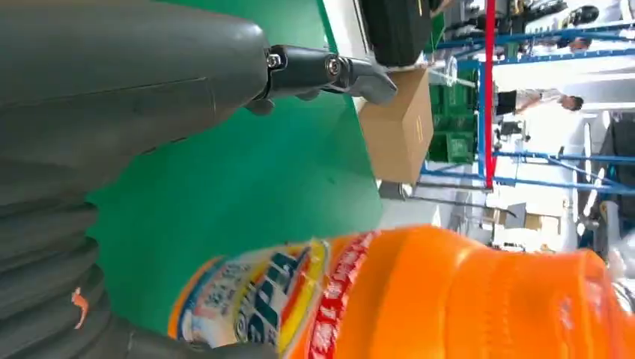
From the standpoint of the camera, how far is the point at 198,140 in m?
0.40

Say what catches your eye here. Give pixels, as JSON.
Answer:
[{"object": "bottle", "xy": [449, 300]}]

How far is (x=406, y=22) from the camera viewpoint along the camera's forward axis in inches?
28.78
